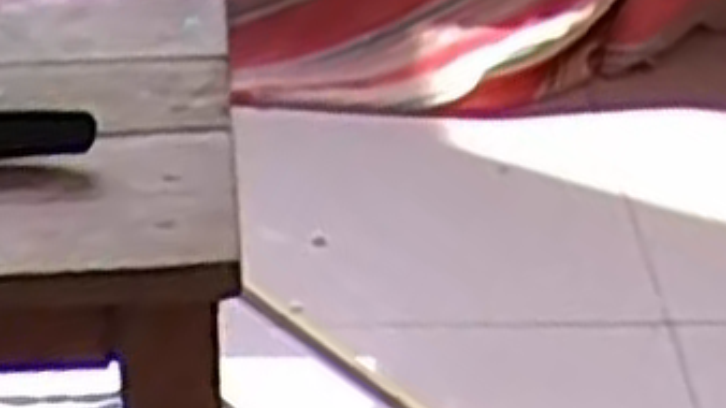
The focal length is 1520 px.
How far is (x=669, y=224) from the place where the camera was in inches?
55.46

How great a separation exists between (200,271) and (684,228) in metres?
0.842

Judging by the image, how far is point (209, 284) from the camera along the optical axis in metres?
0.582

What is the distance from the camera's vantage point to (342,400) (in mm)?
1205

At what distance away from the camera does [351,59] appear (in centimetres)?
171.8

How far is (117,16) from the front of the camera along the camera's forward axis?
29.05 inches

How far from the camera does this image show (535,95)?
1664 mm

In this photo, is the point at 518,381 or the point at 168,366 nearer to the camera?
the point at 168,366

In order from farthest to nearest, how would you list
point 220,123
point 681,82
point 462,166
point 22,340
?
point 681,82
point 462,166
point 220,123
point 22,340

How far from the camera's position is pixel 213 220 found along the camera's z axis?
23.70 inches

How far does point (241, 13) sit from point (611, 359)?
0.803m

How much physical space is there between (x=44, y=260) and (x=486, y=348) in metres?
0.772

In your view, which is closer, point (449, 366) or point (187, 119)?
point (187, 119)

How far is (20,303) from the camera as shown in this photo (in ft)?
1.929

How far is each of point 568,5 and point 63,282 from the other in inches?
45.43

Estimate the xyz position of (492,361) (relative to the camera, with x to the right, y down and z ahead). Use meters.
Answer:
(0.108, 0.132, 1.285)

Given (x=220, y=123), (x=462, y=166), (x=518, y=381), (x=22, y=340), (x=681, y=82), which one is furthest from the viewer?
(x=681, y=82)

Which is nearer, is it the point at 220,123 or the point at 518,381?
the point at 220,123

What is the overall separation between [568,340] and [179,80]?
0.669 metres

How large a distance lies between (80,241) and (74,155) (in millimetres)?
52

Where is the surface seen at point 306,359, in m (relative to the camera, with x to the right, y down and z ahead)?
(-0.046, 0.127, 1.242)

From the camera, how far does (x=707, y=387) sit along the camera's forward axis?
1.361 meters

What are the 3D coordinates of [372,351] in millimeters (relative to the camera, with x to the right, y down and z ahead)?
(8, 124, 1286)
